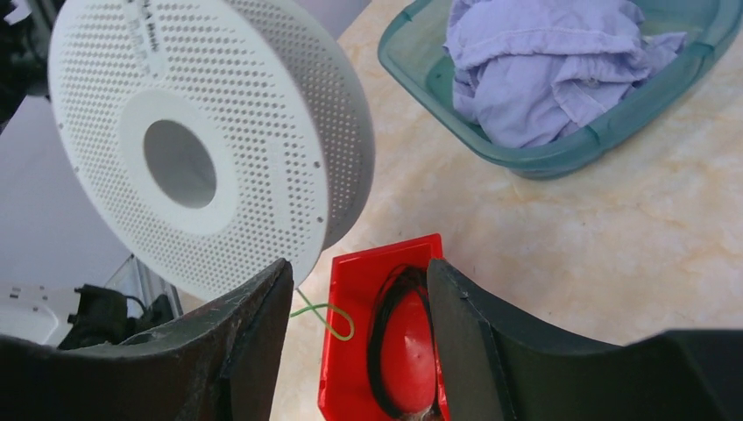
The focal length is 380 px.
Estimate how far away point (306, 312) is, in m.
0.484
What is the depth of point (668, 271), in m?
0.301
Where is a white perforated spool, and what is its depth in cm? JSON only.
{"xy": [254, 83], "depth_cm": 17.6}
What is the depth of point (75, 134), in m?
0.240
